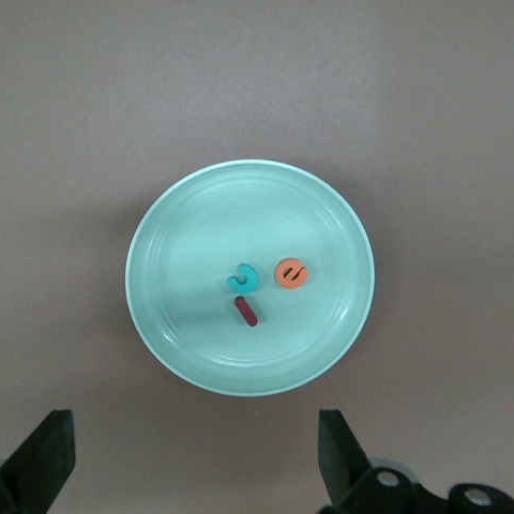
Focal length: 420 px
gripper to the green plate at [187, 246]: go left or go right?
left
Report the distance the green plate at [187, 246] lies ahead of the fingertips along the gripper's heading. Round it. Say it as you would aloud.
eighteen centimetres
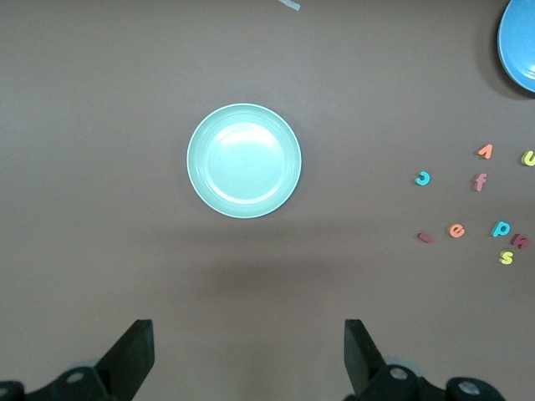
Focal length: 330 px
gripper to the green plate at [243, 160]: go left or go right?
left
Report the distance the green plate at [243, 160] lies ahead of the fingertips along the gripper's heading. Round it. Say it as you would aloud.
forty-two centimetres
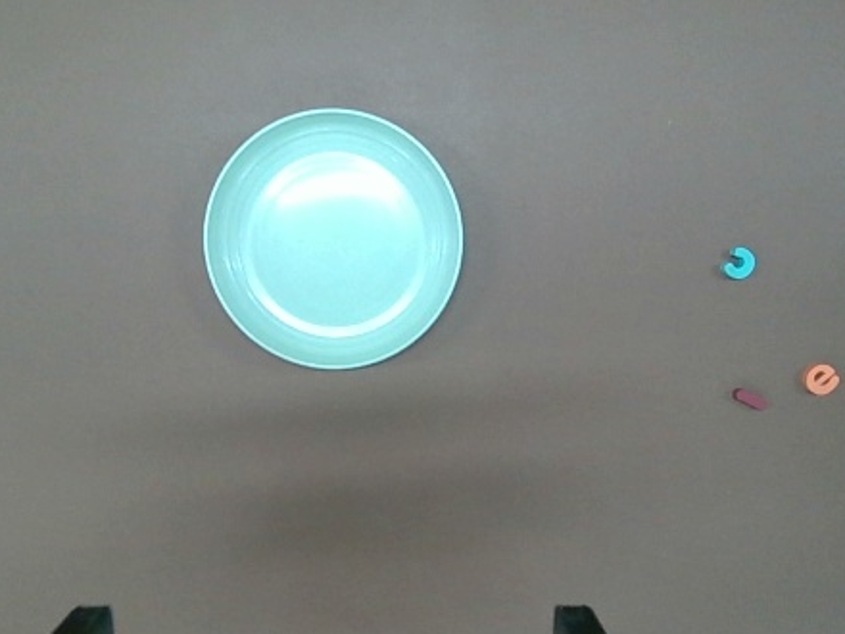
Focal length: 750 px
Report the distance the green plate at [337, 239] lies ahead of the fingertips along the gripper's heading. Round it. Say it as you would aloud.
forty-three centimetres
